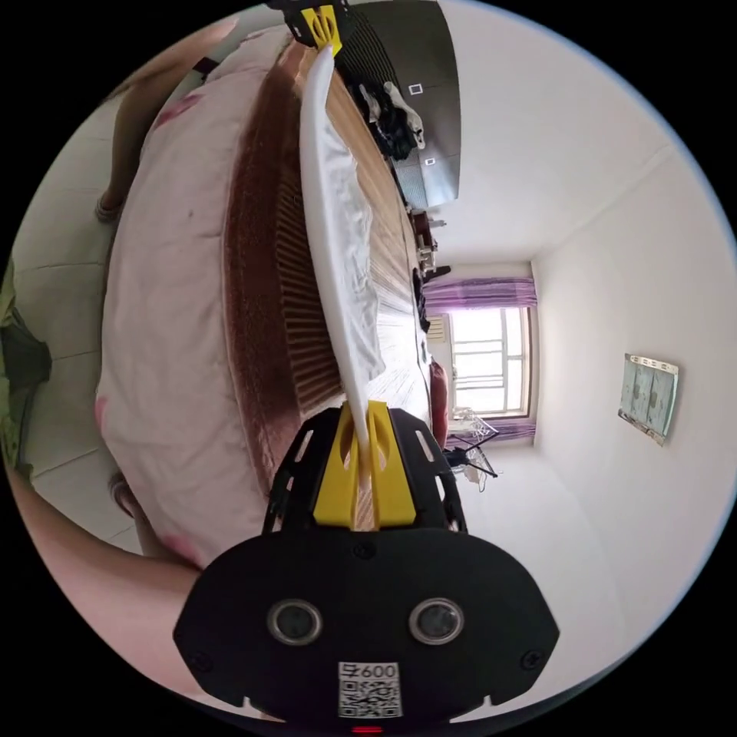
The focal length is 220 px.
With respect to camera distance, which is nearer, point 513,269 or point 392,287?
point 392,287

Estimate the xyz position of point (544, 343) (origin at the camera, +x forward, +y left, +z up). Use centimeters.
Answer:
(351.4, -356.4, 71.0)

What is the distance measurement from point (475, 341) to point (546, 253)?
2375mm

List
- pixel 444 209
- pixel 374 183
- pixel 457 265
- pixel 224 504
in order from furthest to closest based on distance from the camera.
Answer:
pixel 457 265, pixel 444 209, pixel 374 183, pixel 224 504

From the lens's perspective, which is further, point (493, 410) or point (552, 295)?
point (493, 410)

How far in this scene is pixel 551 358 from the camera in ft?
10.86

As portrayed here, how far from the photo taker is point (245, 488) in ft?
0.59

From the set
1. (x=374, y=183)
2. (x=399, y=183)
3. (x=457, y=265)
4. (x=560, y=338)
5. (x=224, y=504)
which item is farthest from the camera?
(x=457, y=265)

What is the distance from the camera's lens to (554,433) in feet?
10.56

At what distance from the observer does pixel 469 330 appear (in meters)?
4.32

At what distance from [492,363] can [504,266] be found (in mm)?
2115

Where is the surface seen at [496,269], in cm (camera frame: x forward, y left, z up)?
(369.7, -262.8, 223.7)

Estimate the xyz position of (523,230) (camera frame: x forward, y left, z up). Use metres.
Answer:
(2.329, -2.366, 2.251)

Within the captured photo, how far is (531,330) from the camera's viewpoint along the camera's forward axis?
3.76 metres

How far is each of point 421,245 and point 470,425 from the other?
9.645ft

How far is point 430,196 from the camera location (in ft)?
5.93

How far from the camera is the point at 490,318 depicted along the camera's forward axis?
162.24 inches

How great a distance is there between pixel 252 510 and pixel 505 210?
3462 millimetres

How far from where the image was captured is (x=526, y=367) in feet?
13.14

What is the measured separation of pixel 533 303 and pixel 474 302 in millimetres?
1312

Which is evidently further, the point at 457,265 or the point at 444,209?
the point at 457,265

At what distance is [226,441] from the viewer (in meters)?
0.17

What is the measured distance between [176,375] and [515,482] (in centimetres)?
439.4
